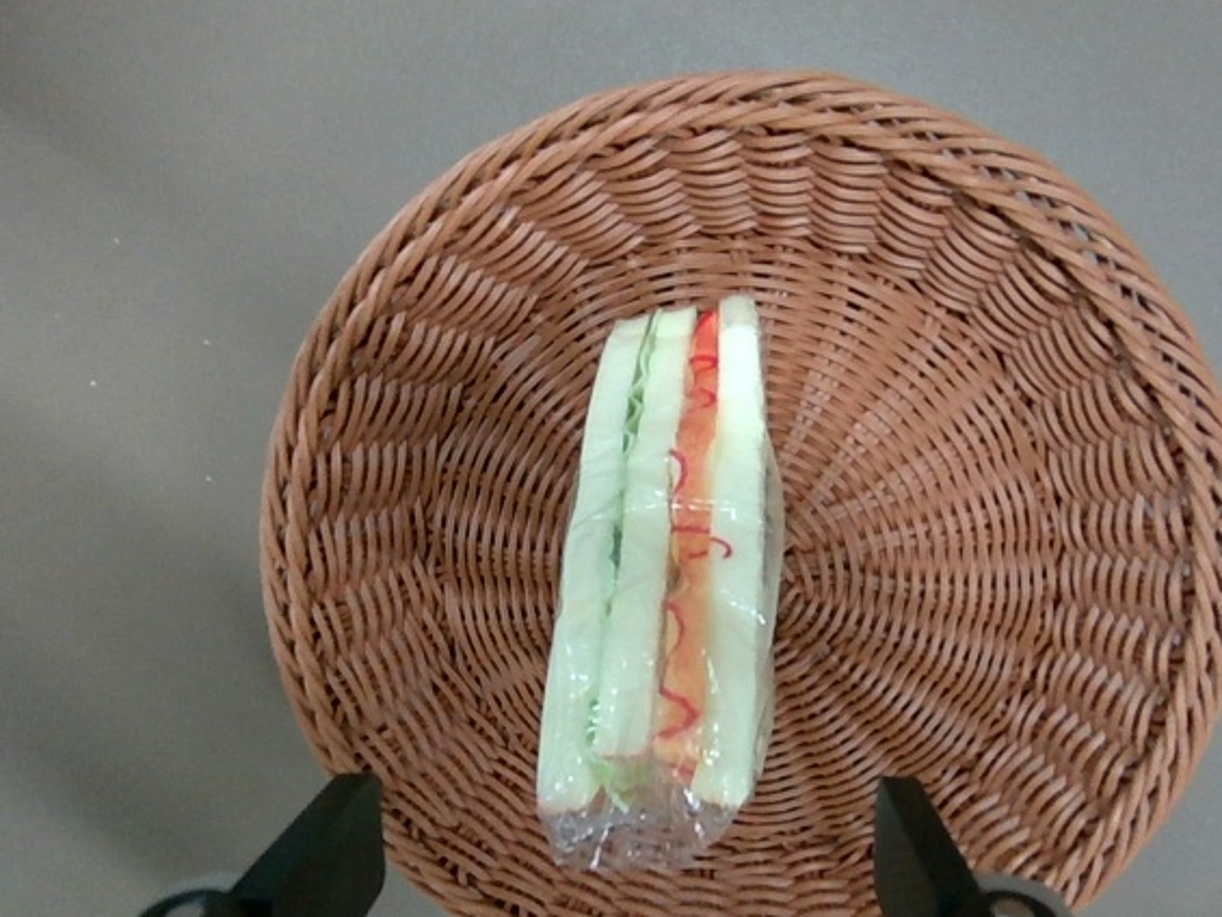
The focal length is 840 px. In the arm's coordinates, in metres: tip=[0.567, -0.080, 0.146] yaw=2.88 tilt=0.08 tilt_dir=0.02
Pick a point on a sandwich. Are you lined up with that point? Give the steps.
Sandwich: pixel (667, 585)
Going straight down, the gripper lands at: (648, 742)
Error right in the picture ≈ 0.002 m
Error up in the picture ≈ 0.028 m
Picture right, in the arm's axes = (cos(yaw), sin(yaw)) = (cos(2.88), sin(2.88)) = (-0.966, 0.259)
Picture up, in the arm's axes = (-sin(yaw), cos(yaw)) = (-0.259, -0.966)
Move = error right * picture right + error up * picture up = 0.002 * (-0.966, 0.259) + 0.028 * (-0.259, -0.966) = (-0.009, -0.027) m
New position = tip + move = (0.567, -0.080) + (-0.009, -0.027) = (0.558, -0.107) m
Length of the move = sqrt((-0.009)^2 + (-0.027)^2) = 0.028 m
Lined up (within 0.02 m)? 0.028 >= 0.02, so no
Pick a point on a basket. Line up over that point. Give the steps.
Basket: pixel (1017, 533)
Going straight down, the gripper lands at: (648, 742)
Error right in the picture ≈ 0.109 m
Error up in the picture ≈ 0.024 m
Picture right, in the arm's axes = (cos(yaw), sin(yaw)) = (cos(2.88), sin(2.88)) = (-0.966, 0.259)
Picture up, in the arm's axes = (-sin(yaw), cos(yaw)) = (-0.259, -0.966)
Move = error right * picture right + error up * picture up = 0.109 * (-0.966, 0.259) + 0.024 * (-0.259, -0.966) = (-0.112, 0.005) m
New position = tip + move = (0.567, -0.080) + (-0.112, 0.005) = (0.455, -0.075) m
Length of the move = sqrt((-0.112)^2 + 0.005^2) = 0.112 m
Lined up before the move (within 0.02 m)? 0.112 >= 0.02, so no
